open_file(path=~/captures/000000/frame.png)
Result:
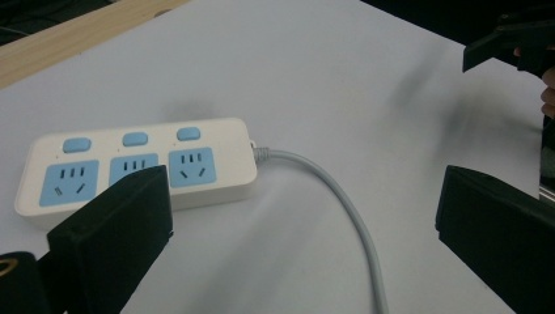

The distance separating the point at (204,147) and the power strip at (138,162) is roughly five centimetres.
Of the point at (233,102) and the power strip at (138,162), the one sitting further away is the point at (233,102).
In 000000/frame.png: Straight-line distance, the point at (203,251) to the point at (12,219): fifteen centimetres.
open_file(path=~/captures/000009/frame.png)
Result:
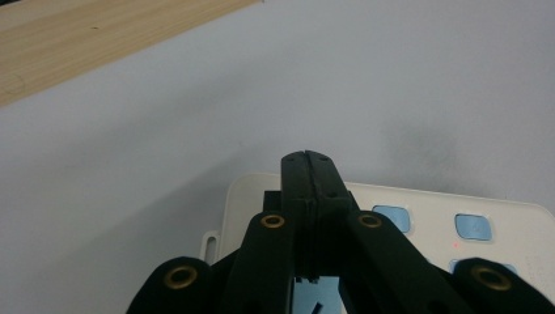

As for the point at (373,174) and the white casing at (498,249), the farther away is the point at (373,174).
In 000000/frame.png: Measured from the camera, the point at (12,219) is twenty-one centimetres away.
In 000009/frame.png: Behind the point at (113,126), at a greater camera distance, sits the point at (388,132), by three centimetres.
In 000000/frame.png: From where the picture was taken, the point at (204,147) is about twenty-four centimetres away.
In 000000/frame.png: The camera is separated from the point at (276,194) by twenty-six centimetres.
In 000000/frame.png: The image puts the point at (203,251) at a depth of twenty-two centimetres.
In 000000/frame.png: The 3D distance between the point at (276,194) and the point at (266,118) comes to nine centimetres.
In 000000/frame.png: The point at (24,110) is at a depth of twenty-seven centimetres.
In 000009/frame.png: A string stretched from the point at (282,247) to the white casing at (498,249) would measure thirteen centimetres.
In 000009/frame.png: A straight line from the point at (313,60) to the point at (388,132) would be seven centimetres long.
